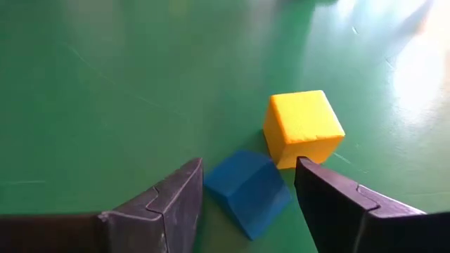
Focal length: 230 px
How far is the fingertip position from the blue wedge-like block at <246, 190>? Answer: 1.3 cm
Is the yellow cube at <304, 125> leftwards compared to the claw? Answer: nope
